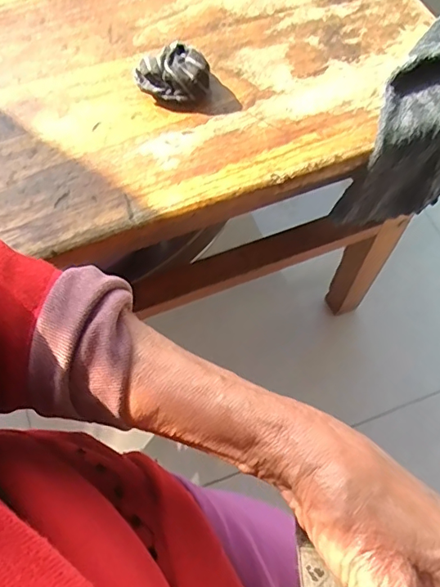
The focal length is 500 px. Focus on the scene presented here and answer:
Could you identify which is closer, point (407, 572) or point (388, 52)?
point (407, 572)

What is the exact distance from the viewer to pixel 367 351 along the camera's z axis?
34.21 inches

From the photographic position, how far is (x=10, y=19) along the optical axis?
0.490 m

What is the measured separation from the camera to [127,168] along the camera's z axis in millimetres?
414

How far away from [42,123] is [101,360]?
0.957 feet

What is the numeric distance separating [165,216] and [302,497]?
253mm

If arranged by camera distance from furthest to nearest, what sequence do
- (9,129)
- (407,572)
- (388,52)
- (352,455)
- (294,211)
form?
(294,211) > (388,52) > (9,129) > (352,455) > (407,572)

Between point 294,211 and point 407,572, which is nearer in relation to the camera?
point 407,572

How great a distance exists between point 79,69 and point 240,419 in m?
0.391

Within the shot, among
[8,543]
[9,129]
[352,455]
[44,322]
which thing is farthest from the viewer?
[9,129]

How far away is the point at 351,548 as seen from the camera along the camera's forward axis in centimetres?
18.6

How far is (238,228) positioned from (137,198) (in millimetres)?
366

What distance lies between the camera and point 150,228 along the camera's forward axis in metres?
0.397

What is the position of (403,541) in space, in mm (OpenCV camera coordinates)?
(66, 89, 184)

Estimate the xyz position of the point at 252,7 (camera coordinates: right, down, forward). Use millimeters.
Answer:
(33, -290, 504)

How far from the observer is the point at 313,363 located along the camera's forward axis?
2.902 feet

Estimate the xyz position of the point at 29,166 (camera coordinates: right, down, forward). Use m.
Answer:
(-0.160, -0.106, 0.417)

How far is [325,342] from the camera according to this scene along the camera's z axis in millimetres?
888

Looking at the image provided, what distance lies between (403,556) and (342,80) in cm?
40.3

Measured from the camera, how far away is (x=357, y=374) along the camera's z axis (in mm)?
865

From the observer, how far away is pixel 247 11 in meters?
0.502

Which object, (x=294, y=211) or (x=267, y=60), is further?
(x=294, y=211)

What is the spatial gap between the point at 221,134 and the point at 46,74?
17.7 cm
